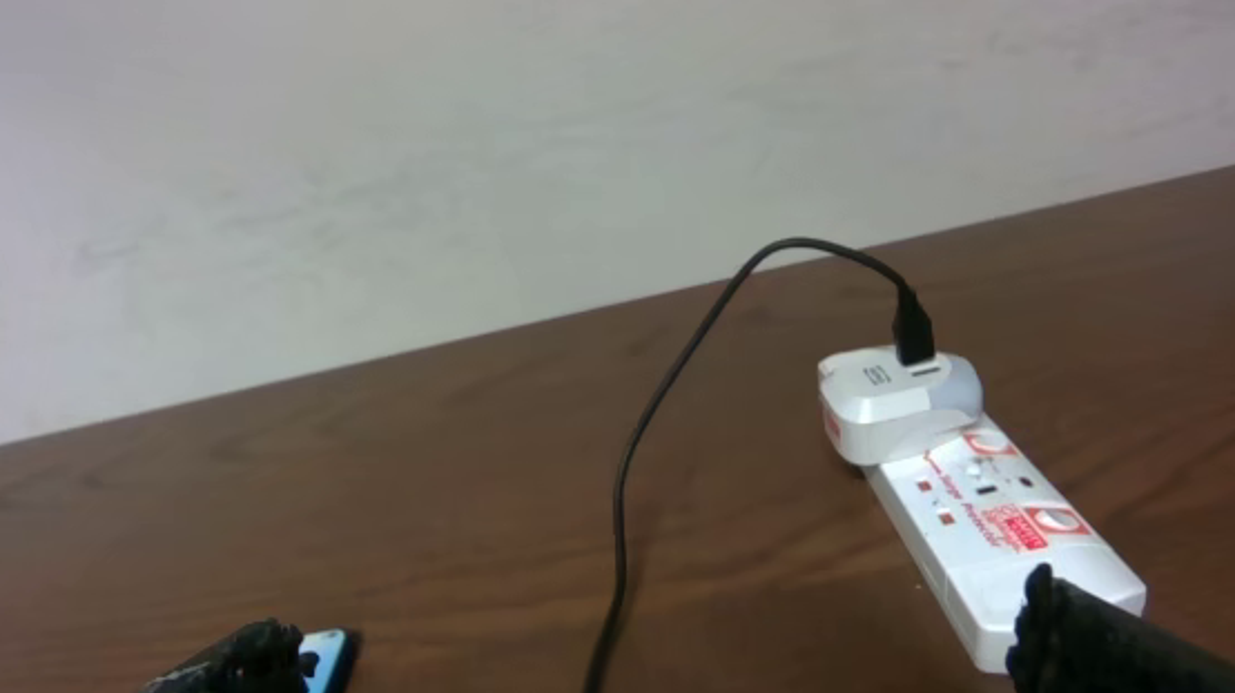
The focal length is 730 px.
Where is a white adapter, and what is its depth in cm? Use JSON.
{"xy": [986, 522], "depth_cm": 28.7}
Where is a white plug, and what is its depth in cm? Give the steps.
Pixel: (897, 408)
Endpoints: (826, 414), (980, 388)
Apparent size = √((980 - 826)² + (414 - 388)²) = 156 px
Physical size ≈ 6.9 cm
Distance = focal length · physical size / apparent size = 730 · 6.9 / 156 = 32.3 cm
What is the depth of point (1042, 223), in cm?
56.6
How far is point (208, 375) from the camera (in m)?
0.629
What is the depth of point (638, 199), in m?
0.576
